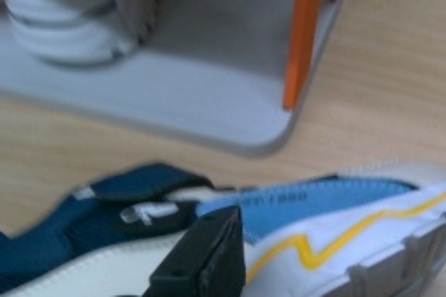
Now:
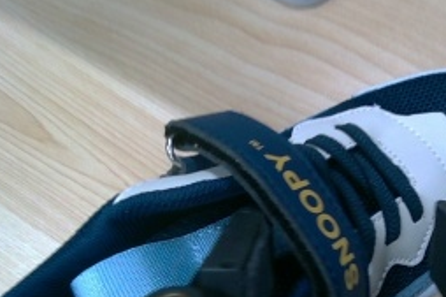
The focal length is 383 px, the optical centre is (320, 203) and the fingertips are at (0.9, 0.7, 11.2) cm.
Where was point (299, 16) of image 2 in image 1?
[261, 165]
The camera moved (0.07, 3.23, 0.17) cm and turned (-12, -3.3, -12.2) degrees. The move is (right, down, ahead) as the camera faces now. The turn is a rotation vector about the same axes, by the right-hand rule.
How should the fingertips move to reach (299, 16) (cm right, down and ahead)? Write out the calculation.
Same point in image 1: (261, 165)
Lens distortion: small
Corrected for the turn = (261, 165) rotated by (12, 3.3, 12.2) degrees = (300, 72)
Shift in y = 72 - 16 = 56 px
Pixels from centre = 72 - 203 = -131 px
Depth = (focal length * move down - pixels from centre * move ahead) / shift = (383 * 3.23 - (-131) * 0.17) / 56 = (1237.09 - (-22.27)) / 56 = 1259.36 / 56 = 22.5 cm
Right of the camera = (x - centre x) * depth / focal length = (299 - 320) * 22.5 / 383 = -1.2 cm
Down from the camera = (y - centre y) * depth / focal length = (16 - 203) * 22.5 / 383 = -11.0 cm
From the fingertips = (right, down, depth) - fingertips = (-1.2, -11.0, 22.5) - (0.9, 0.7, 11.2) = (-2.1, -11.7, 11.3) cm
Would closing now pinch that exact spot? no
